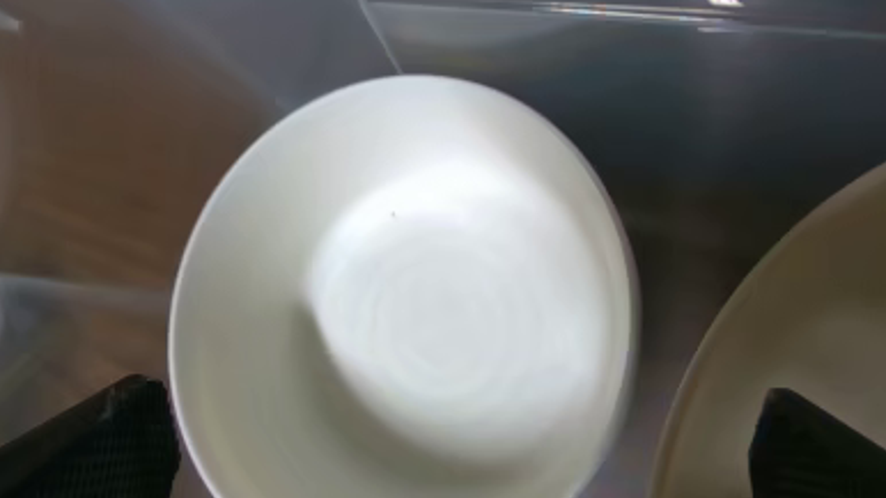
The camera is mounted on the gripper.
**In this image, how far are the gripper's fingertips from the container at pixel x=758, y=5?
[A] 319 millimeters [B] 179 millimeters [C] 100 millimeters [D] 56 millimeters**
[C] 100 millimeters

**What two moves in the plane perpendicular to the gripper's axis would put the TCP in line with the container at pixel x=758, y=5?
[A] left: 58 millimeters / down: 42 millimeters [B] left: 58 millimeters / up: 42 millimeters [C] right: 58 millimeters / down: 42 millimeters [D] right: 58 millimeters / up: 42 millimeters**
[D] right: 58 millimeters / up: 42 millimeters

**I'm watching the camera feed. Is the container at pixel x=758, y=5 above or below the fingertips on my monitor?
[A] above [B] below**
[A] above

